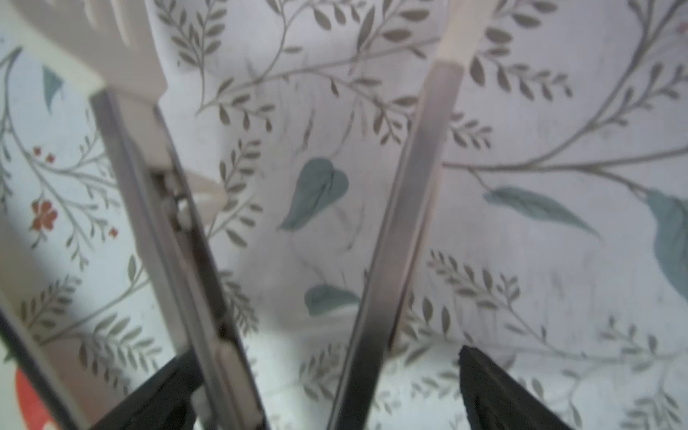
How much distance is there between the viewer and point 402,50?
9.8 cm

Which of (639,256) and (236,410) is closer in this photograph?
(236,410)

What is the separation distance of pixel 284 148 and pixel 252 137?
1.3cm

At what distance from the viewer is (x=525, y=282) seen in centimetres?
10.1

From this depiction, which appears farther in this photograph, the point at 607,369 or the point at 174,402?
the point at 607,369

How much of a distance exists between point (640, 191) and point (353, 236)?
10.2 centimetres

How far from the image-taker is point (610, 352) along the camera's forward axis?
3.99 inches

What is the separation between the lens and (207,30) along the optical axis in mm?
101

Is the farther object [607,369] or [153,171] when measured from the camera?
[607,369]

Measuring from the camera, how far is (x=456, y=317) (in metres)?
0.103

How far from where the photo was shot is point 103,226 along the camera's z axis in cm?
10.7

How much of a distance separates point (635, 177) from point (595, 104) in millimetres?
28

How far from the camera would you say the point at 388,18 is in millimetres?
98

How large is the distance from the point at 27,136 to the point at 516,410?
19.8 cm

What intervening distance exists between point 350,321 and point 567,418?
87 millimetres

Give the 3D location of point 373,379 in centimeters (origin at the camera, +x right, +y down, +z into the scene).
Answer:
(0.7, 3.6, 6.4)

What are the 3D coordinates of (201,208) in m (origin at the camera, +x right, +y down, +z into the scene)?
(-0.058, -0.002, 0.104)

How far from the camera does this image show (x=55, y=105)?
105mm

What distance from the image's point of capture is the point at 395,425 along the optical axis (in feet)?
0.350

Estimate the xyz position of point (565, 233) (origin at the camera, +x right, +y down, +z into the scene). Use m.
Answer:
(0.080, 0.006, 0.100)

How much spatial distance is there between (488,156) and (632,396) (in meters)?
0.097
